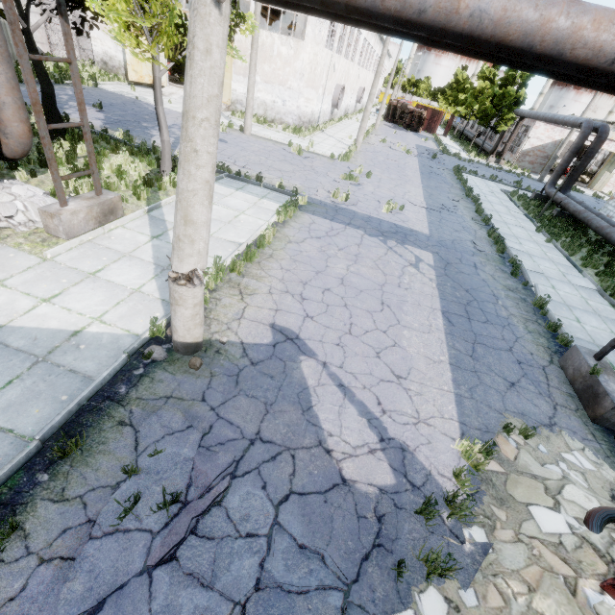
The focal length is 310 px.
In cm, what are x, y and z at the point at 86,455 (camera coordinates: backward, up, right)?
(-374, -180, -269)

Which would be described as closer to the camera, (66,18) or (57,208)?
(66,18)

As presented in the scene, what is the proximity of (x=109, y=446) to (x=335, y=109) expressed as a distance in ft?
122

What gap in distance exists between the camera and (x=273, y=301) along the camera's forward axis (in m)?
6.87

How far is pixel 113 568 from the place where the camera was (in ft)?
9.87

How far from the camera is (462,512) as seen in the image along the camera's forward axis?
3.78 meters

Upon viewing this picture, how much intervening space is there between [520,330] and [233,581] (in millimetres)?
8450

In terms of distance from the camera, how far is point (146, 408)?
171 inches

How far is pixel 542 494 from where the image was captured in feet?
14.2

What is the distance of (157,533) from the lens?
130 inches

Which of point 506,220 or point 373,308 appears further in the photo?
point 506,220

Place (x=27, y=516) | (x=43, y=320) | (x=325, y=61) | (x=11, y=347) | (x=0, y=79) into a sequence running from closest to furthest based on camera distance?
(x=27, y=516)
(x=11, y=347)
(x=43, y=320)
(x=0, y=79)
(x=325, y=61)

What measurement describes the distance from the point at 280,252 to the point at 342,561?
6922 mm

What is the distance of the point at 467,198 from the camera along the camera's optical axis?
18.9 meters

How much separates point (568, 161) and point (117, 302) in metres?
27.2

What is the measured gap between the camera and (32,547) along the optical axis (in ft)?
9.93

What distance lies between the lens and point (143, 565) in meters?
3.10

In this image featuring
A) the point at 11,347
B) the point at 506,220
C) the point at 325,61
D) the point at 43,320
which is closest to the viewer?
the point at 11,347

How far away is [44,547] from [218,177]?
38.3ft

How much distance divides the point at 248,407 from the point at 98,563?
2260 mm

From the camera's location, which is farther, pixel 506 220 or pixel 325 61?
pixel 325 61

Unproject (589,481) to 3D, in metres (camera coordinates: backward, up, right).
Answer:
(-4.91, -2.78, 4.50)

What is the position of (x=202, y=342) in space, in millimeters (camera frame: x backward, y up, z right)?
(-5336, -609, -1826)
